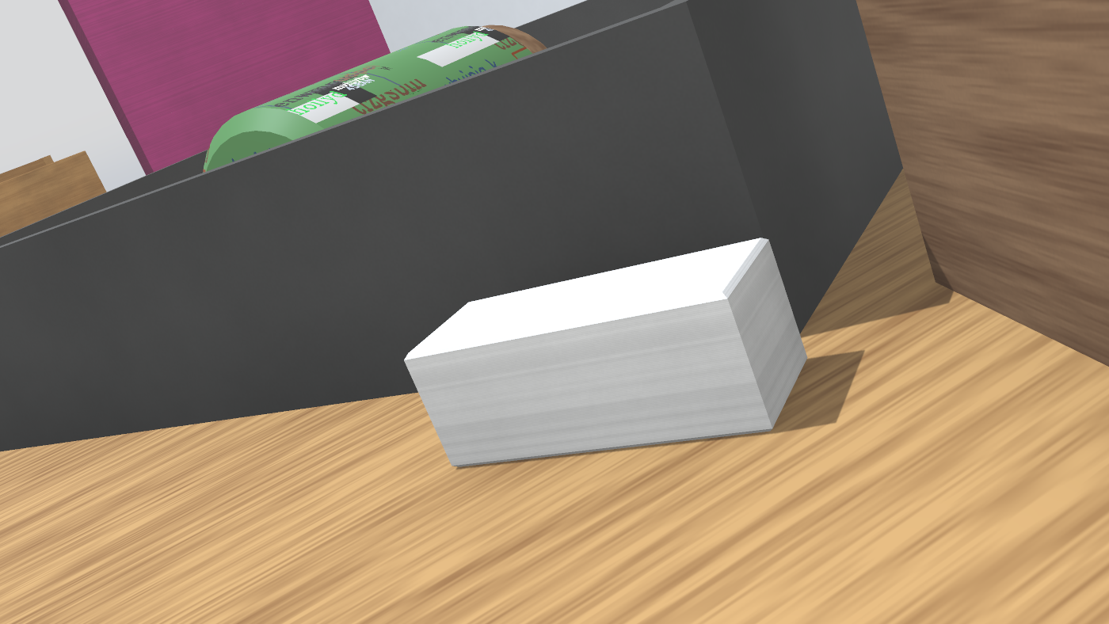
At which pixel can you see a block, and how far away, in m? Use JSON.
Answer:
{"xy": [615, 359], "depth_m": 0.196}

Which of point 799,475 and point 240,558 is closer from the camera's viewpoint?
point 799,475

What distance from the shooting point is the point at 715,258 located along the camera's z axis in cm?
20.1

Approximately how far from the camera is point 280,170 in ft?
0.900

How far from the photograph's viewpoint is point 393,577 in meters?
0.191

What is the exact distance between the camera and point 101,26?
1.775m

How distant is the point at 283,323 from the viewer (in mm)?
300

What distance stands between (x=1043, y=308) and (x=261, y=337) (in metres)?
0.215

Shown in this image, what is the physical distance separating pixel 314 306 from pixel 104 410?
12.3 centimetres

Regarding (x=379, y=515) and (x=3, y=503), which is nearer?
(x=379, y=515)

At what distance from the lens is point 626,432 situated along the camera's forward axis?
202 mm

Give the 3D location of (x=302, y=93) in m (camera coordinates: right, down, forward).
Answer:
(-0.087, -0.075, 0.356)

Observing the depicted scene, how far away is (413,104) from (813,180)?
0.319 feet

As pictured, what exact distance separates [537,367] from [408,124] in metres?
0.077

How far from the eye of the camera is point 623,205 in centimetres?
23.0

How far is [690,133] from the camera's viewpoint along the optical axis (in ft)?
0.704

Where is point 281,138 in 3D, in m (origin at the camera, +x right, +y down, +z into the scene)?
(-0.089, -0.056, 0.336)

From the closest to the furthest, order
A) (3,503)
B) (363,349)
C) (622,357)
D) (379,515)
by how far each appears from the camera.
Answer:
1. (622,357)
2. (379,515)
3. (363,349)
4. (3,503)
